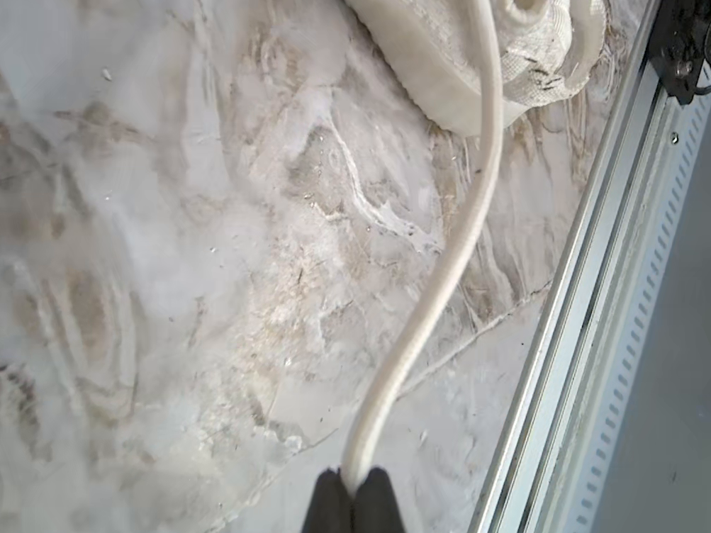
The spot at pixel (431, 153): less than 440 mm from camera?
yes

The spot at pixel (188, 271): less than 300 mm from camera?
yes

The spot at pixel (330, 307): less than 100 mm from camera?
no

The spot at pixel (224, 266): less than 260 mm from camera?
yes

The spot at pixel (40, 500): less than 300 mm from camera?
yes

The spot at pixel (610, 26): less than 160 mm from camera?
no

